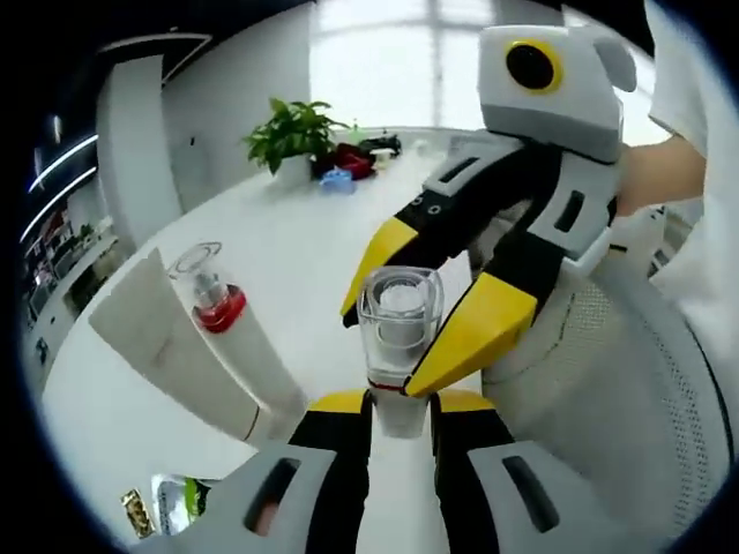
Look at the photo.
> please estimate depth for the point at [487, 104]
(Unit: cm) Format: JSON
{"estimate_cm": 9.8}
> For the point at [237, 157] and the point at [329, 401], which is farther from the camera? Format: JSON
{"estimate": "point at [237, 157]"}
> Kindly provide the distance between the point at [237, 157] and the point at [371, 464]. (Unit: cm) Format: JSON
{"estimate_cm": 291.1}
> Looking at this photo, would you say the point at [231, 162] is nearer to the camera than the point at [371, 464]? Format: JSON
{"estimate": false}
> Find the distance between the point at [464, 96] and the camera. (Unit: cm) Format: JSON
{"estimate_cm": 157.7}
> How far is the point at [187, 338] from me, looking through this camera? (Unit: cm) Format: JSON
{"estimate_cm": 10.4}
